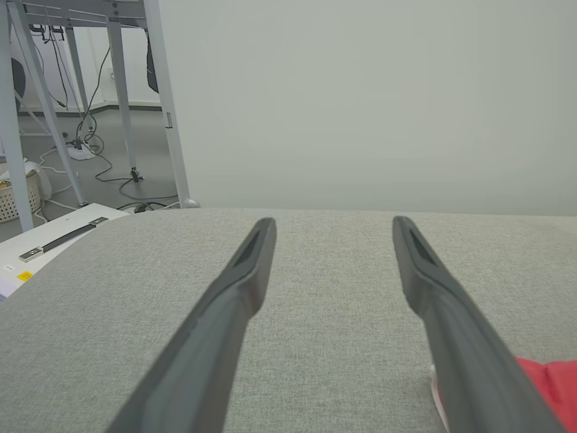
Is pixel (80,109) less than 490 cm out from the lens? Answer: Yes
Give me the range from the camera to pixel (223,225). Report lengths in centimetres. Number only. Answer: 40.5
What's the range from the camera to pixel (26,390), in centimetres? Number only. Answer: 22.0
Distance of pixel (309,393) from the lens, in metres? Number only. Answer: 0.206
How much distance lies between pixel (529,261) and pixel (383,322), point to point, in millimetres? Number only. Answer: 218
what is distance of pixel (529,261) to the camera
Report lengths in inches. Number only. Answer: 12.5
